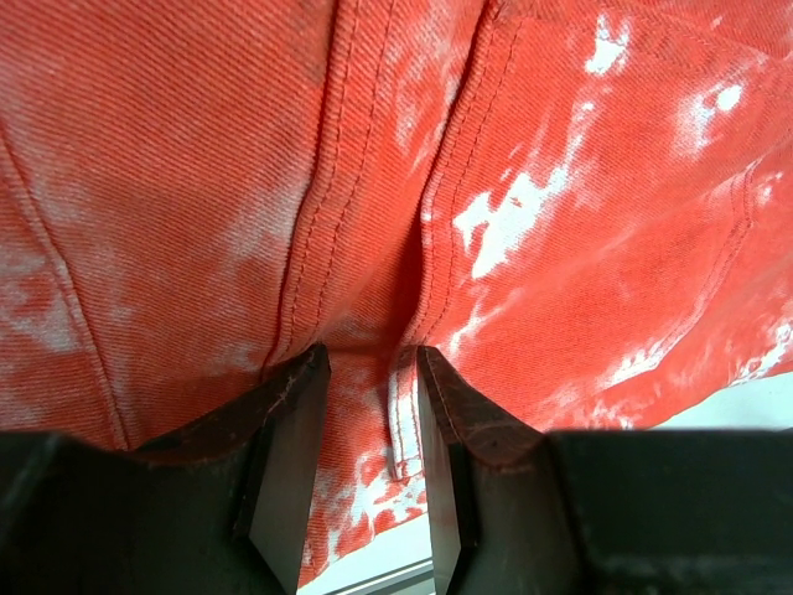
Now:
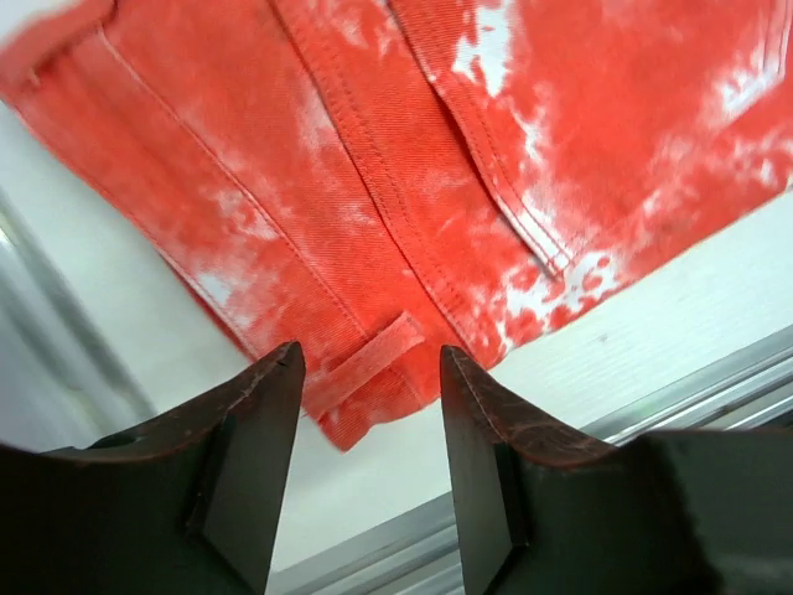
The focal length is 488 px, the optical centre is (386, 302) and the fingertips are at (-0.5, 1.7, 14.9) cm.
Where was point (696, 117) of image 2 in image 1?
[597, 375]
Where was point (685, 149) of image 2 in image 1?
[572, 398]
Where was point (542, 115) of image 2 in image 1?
[492, 314]
